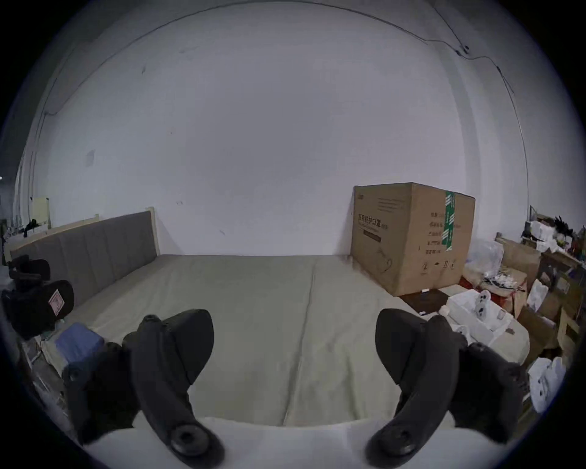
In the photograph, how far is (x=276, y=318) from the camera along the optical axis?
0.552 metres

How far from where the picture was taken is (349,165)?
1.107m

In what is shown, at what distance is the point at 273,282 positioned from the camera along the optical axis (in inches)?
31.95

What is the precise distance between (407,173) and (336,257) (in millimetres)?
893

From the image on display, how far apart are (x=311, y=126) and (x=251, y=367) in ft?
4.234

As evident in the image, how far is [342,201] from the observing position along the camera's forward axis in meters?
1.164

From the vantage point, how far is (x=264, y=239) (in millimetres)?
1182

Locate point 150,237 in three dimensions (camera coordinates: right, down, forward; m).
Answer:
(-1.064, 0.020, 1.007)

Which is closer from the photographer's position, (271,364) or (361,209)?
(271,364)

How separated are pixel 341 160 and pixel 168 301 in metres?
1.285

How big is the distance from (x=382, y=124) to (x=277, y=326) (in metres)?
1.452

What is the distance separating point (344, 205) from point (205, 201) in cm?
96.7

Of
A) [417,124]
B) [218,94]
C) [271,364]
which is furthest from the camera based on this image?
[417,124]

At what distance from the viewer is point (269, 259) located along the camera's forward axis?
1122mm

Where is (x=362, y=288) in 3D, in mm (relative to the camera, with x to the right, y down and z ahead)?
(323, 251, 742)

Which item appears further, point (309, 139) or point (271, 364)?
point (309, 139)

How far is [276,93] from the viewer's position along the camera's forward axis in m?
0.953

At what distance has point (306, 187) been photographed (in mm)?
1126

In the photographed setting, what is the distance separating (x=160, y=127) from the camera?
92.5 centimetres

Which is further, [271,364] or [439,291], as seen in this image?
[439,291]

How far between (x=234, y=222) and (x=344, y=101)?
1.184 metres

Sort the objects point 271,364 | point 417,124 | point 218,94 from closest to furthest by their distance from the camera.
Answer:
point 271,364 → point 218,94 → point 417,124

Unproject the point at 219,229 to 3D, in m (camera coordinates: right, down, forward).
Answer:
(-0.516, -0.035, 1.145)
